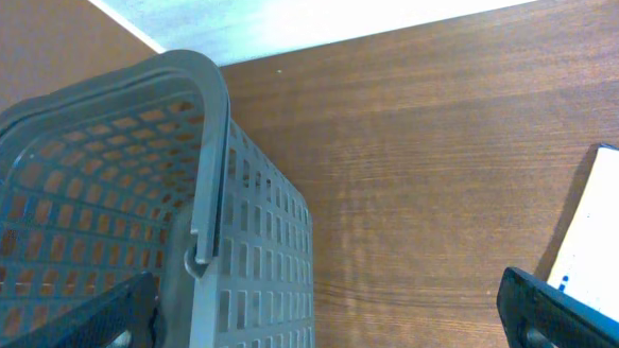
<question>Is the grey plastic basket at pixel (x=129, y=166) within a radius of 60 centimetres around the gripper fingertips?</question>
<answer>Yes.</answer>
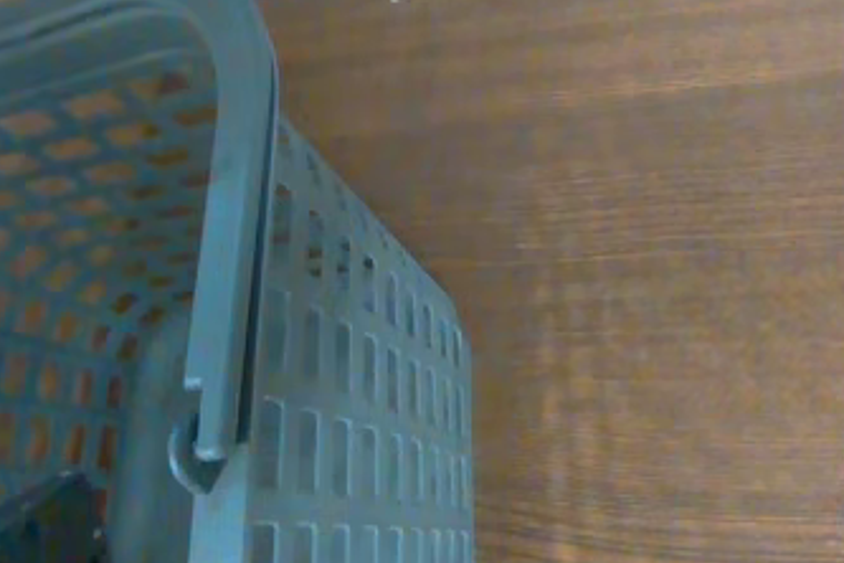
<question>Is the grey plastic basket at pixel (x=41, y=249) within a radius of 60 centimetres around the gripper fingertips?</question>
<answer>Yes.</answer>
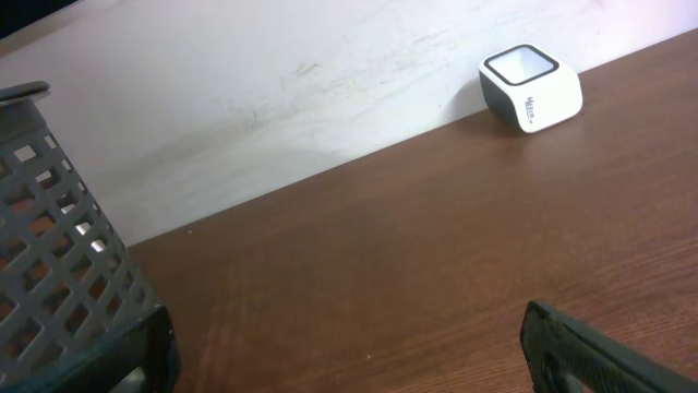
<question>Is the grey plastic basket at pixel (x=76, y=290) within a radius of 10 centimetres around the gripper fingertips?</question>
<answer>No.</answer>
